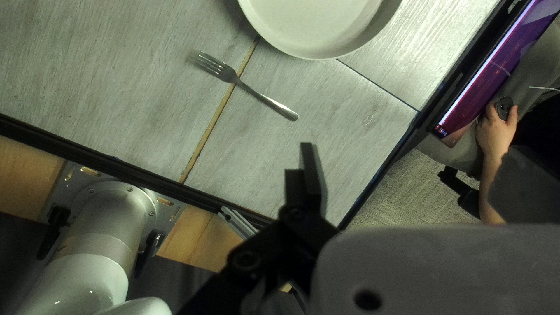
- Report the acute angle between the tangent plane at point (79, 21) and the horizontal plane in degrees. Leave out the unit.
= 0
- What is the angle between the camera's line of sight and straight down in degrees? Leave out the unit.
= 27
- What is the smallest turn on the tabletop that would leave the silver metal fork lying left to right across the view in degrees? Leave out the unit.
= 33
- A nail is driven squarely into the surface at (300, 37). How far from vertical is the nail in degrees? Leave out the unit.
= 3
